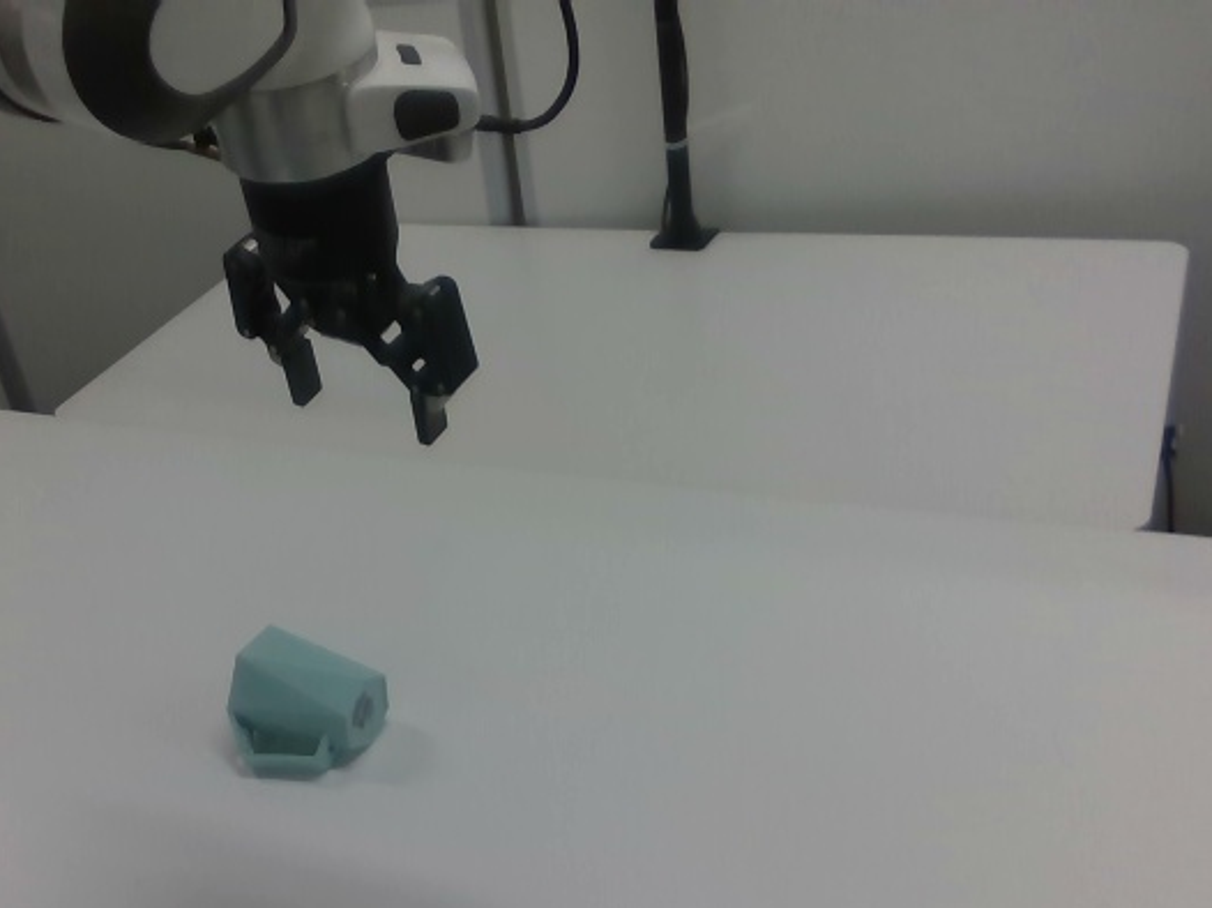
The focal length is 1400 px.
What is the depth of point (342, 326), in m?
0.758
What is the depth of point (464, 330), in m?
0.738
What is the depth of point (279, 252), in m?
0.705
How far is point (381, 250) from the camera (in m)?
0.714
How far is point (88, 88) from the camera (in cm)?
55.1
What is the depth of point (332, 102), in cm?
64.5
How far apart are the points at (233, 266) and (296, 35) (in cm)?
18.0
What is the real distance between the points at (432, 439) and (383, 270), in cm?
10.7
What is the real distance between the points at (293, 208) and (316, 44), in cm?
8.3
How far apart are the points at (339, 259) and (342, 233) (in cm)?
1.4
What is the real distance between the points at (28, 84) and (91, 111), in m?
0.033
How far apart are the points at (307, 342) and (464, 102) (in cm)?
19.7
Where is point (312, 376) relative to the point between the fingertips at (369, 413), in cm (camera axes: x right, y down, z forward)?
-3.5, -2.3, 1.6
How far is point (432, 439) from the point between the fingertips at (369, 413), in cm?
5.0
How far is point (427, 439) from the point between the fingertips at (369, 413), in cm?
5.1
